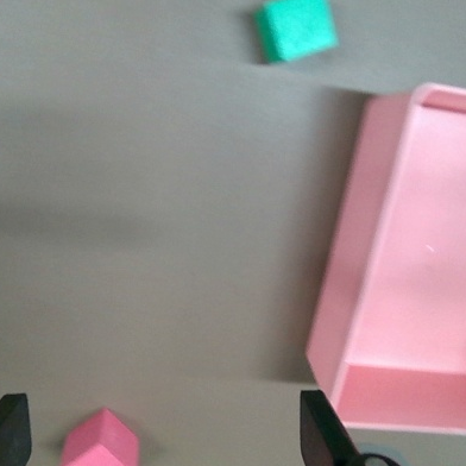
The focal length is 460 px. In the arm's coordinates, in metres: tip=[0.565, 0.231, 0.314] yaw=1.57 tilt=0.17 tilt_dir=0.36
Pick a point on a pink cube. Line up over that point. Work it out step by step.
Pink cube: pixel (101, 448)
Going straight down, the gripper lands at: (161, 203)
Offset right in the image: about -0.071 m
Offset up in the image: about -0.251 m
Image right, in the arm's axes = (cos(yaw), sin(yaw)) = (cos(1.57), sin(1.57)) = (0.001, 1.000)
Image up, in the arm's axes = (-sin(yaw), cos(yaw)) = (-1.000, 0.001)
Move = offset right * image right + offset up * image up = -0.071 * (0.001, 1.000) + (-0.251) * (-1.000, 0.001) = (0.251, -0.071) m
Goal = tip + move = (0.565, 0.231) + (0.251, -0.071) = (0.816, 0.160) m
Distance to move = sqrt(0.251^2 + (-0.071)^2) = 0.261 m
Already lined up (within 0.02 m)? 0.261 >= 0.02, so no
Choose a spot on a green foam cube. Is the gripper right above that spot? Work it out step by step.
Green foam cube: pixel (296, 26)
Going straight down, the gripper lands at: (161, 203)
Offset right in the image: about 0.116 m
Offset up in the image: about 0.159 m
Image right, in the arm's axes = (cos(yaw), sin(yaw)) = (cos(1.57), sin(1.57)) = (0.001, 1.000)
Image up, in the arm's axes = (-sin(yaw), cos(yaw)) = (-1.000, 0.001)
Move = offset right * image right + offset up * image up = 0.116 * (0.001, 1.000) + 0.159 * (-1.000, 0.001) = (-0.159, 0.116) m
Goal = tip + move = (0.565, 0.231) + (-0.159, 0.116) = (0.406, 0.347) m
Distance to move = sqrt((-0.159)^2 + 0.116^2) = 0.197 m
Lined up (within 0.02 m)? 0.197 >= 0.02, so no
